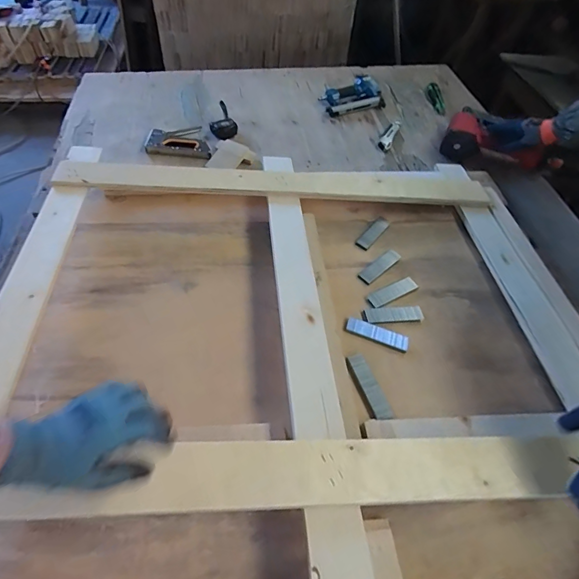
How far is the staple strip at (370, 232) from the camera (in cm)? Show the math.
Edges: (385, 219), (359, 248)
Physical size ≈ 8.6 cm
Apparent size = √((385 − 359)² + (248 − 219)²) = 39 px
Focal length ≈ 400 px
Depth = focal length × physical size / apparent size = 400 × 8.6 / 39 = 88.2 cm
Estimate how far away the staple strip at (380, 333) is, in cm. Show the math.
Edges: (345, 322), (409, 346)
Physical size ≈ 12.0 cm
Apparent size = √((409 − 345)² + (346 − 322)²) = 68 px
Depth = focal length × physical size / apparent size = 400 × 12.0 / 68 = 70.6 cm
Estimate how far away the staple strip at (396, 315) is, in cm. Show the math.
Edges: (362, 316), (423, 313)
Physical size ≈ 11.2 cm
Apparent size = √((423 − 362)² + (316 − 313)²) = 61 px
Depth = focal length × physical size / apparent size = 400 × 11.2 / 61 = 73.4 cm
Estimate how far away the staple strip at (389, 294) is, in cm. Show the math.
Edges: (368, 304), (415, 281)
Physical size ≈ 10.0 cm
Apparent size = √((415 − 368)² + (304 − 281)²) = 52 px
Depth = focal length × physical size / apparent size = 400 × 10.0 / 52 = 76.9 cm
